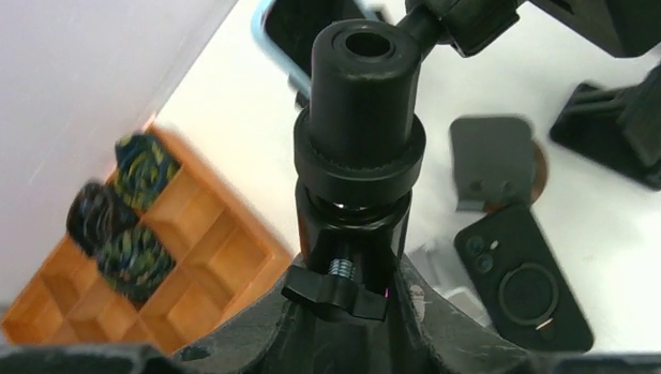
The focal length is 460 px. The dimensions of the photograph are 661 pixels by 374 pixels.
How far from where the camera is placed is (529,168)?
1.256ft

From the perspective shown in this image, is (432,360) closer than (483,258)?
Yes

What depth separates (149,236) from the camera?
0.553 metres

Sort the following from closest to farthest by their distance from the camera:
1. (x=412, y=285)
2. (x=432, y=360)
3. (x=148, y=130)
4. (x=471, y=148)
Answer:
(x=432, y=360)
(x=412, y=285)
(x=471, y=148)
(x=148, y=130)

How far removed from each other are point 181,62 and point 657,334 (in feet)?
2.138

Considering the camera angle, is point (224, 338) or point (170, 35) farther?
point (170, 35)

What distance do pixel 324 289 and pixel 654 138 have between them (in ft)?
1.184

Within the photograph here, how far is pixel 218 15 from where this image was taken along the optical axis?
67.2cm

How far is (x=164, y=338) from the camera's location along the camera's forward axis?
21.46 inches

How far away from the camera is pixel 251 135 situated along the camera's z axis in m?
0.603

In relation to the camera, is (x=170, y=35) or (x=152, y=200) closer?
(x=152, y=200)

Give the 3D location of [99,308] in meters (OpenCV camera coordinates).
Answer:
(-0.305, 0.160, 0.621)

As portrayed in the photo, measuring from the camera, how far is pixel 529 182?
0.393 metres

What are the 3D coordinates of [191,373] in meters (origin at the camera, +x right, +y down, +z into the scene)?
(-0.013, 0.017, 0.042)

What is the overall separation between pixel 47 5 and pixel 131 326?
36.6 centimetres

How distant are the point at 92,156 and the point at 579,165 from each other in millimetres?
617

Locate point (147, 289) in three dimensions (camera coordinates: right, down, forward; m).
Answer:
(-0.212, 0.120, 0.544)

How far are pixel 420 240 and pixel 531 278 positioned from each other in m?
0.123

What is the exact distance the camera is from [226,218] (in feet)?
1.796

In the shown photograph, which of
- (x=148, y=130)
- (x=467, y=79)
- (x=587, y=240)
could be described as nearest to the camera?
(x=587, y=240)

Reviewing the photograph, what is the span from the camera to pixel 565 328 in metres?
0.388

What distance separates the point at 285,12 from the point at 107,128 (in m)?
0.471

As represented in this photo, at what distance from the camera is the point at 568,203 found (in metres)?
0.432
